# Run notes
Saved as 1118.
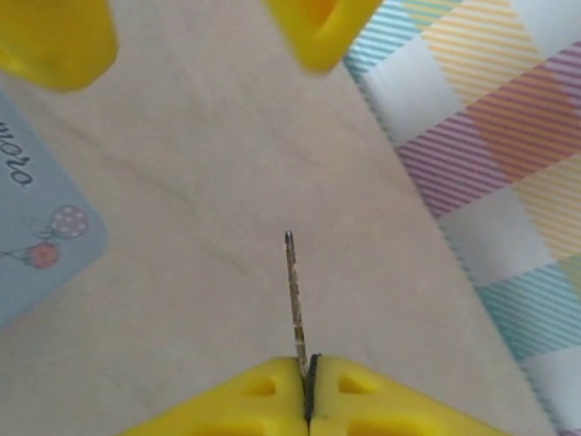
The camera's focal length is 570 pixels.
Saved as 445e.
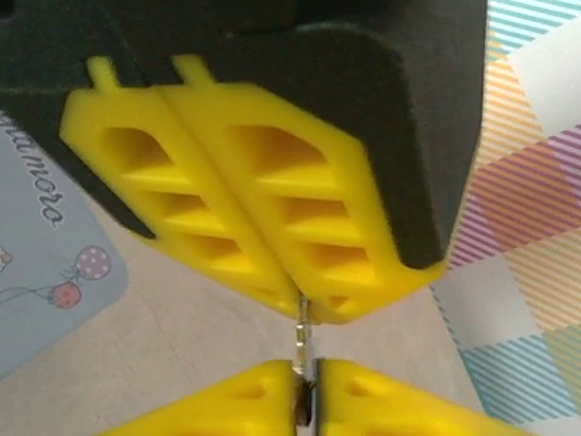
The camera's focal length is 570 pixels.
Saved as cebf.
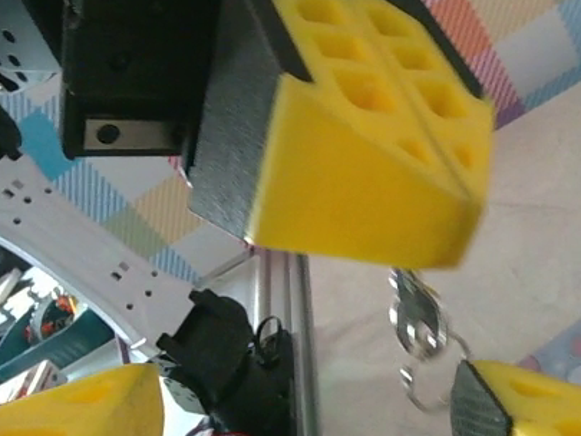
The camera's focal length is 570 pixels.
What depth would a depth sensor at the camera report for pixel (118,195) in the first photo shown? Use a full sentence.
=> From where the picture was taken, pixel (118,195) in the first photo shown is about 36.2 cm away.
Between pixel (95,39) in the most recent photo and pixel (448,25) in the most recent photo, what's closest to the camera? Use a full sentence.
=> Comparing how far pixel (95,39) in the most recent photo and pixel (448,25) in the most recent photo are from the camera, the nearer is pixel (95,39) in the most recent photo.
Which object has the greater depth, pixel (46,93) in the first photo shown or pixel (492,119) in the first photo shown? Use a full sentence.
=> Comparing pixel (46,93) in the first photo shown with pixel (492,119) in the first photo shown, the object at greater depth is pixel (492,119) in the first photo shown.
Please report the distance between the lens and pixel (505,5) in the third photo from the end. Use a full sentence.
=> The z-distance from the camera to pixel (505,5) in the third photo from the end is 49.5 cm.
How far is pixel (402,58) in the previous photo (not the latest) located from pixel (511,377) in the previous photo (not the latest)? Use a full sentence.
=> The estimated distance from pixel (511,377) in the previous photo (not the latest) to pixel (402,58) in the previous photo (not the latest) is 61.9 cm.
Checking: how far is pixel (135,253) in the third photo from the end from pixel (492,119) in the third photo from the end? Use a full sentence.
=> The 3D distance between pixel (135,253) in the third photo from the end and pixel (492,119) in the third photo from the end comes to 36.4 cm.
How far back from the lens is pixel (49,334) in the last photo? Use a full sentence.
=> Looking through the camera, pixel (49,334) in the last photo is about 101.2 cm away.
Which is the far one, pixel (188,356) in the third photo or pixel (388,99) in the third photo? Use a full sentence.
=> Ranking pixel (188,356) in the third photo and pixel (388,99) in the third photo by depth, the farther comes out as pixel (188,356) in the third photo.
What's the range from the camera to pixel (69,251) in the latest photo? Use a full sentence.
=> The distance between the lens and pixel (69,251) in the latest photo is 44.5 cm.
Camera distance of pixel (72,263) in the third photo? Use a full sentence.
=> Looking through the camera, pixel (72,263) in the third photo is about 44.4 cm away.
